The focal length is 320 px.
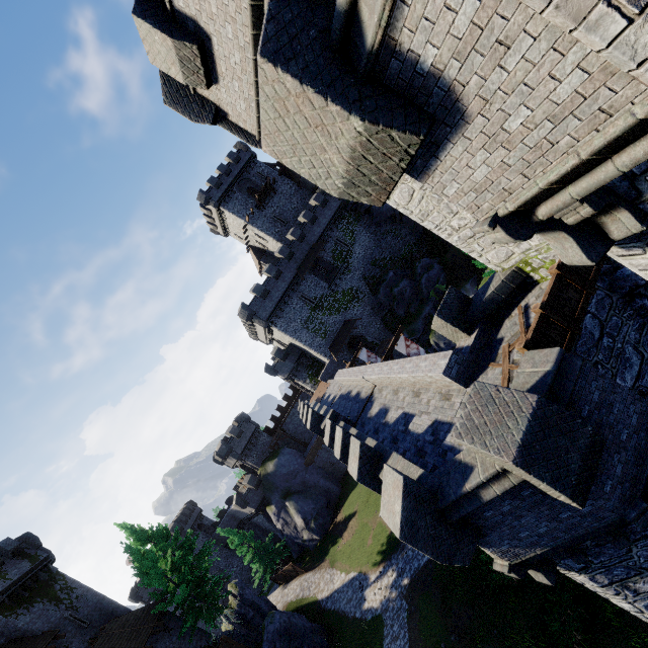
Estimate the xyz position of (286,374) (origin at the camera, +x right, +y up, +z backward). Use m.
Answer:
(-5.36, -7.08, -45.75)

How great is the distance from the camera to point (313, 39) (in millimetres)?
3213

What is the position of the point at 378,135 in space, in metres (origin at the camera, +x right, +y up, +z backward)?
(0.55, 1.92, -3.29)

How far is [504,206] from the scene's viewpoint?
3760mm

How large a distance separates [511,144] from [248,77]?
8.44 metres

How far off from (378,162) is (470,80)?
111 cm

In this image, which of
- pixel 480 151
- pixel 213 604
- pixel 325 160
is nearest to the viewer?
pixel 480 151

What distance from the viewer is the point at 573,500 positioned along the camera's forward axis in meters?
5.73

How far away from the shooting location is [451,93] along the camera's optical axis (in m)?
3.02

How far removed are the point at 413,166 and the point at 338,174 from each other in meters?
0.93

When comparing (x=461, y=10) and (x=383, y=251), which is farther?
(x=383, y=251)

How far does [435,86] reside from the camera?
119 inches

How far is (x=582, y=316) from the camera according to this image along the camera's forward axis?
26.3 ft

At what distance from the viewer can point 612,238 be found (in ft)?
12.4

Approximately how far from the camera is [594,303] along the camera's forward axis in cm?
822

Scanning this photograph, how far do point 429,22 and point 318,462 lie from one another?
48.8m

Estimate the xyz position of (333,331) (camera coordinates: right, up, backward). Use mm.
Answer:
(1235, -975, -41594)

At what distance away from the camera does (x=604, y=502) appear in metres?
6.39

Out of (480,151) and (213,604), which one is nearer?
(480,151)

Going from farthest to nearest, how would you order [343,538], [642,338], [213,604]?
[343,538]
[213,604]
[642,338]

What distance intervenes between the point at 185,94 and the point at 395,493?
1338cm

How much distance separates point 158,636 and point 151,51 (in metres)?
37.0
